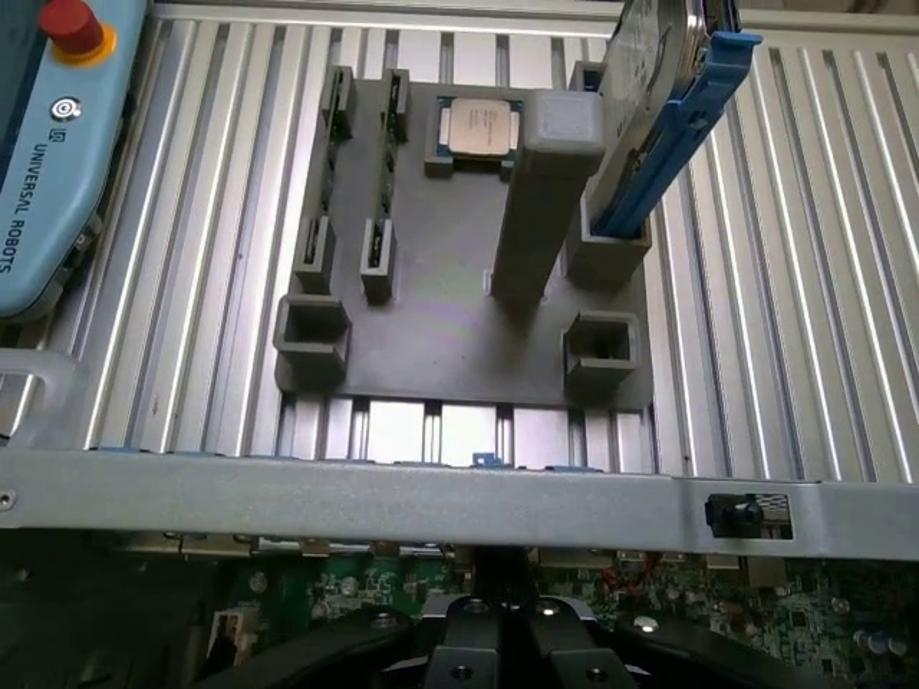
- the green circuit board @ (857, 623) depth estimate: 259 millimetres.
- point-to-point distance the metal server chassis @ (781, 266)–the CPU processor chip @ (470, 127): 213 millimetres.
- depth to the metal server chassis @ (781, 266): 349 millimetres.
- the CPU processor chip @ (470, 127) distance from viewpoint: 354 millimetres.
